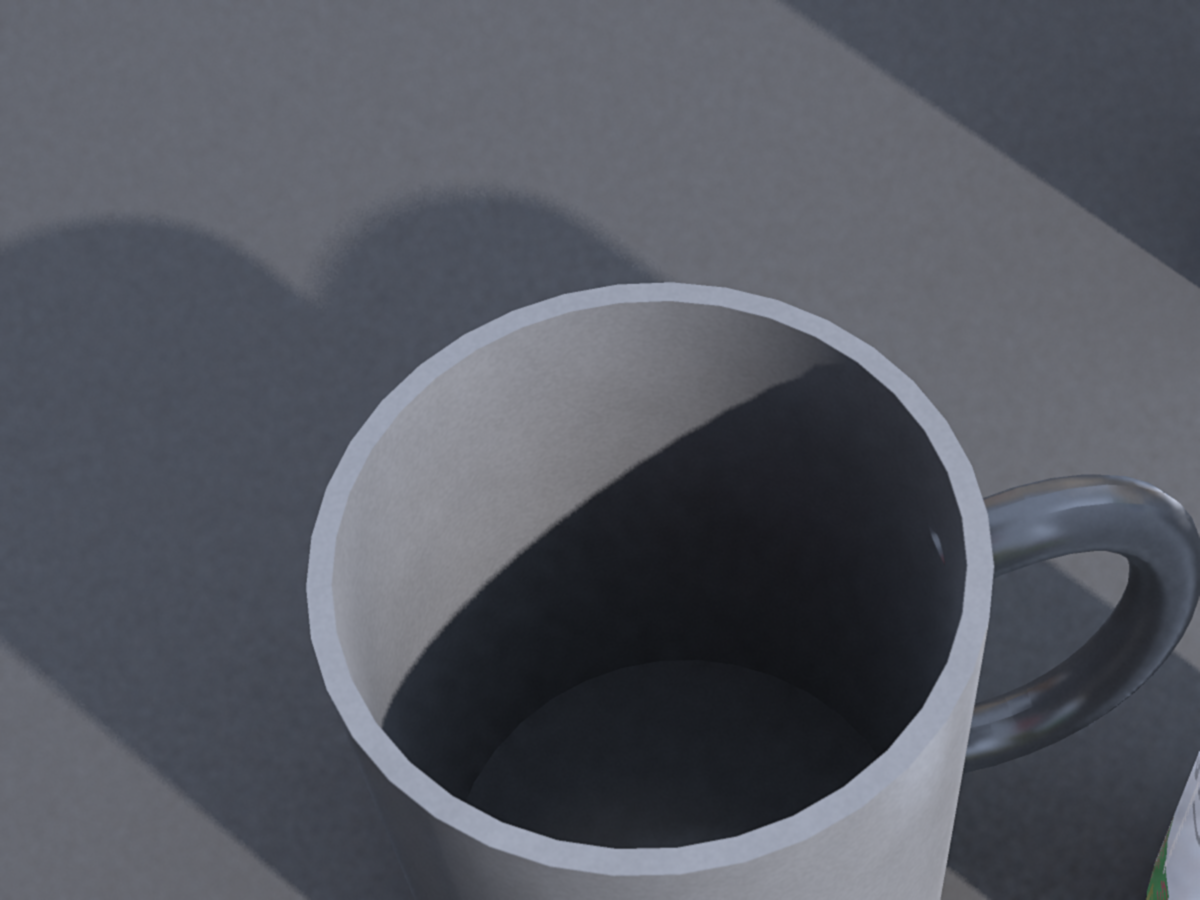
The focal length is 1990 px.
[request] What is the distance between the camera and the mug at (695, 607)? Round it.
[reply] 13 in, roughly.
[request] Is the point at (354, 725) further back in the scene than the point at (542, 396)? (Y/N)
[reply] N
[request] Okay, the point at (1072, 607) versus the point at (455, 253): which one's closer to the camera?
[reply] The nearer one is the point at (1072, 607).
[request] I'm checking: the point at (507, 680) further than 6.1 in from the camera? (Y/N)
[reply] Y
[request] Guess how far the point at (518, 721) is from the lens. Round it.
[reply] The point at (518, 721) sits about 13 in away.
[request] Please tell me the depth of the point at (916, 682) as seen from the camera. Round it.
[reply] Depth: 11 in.
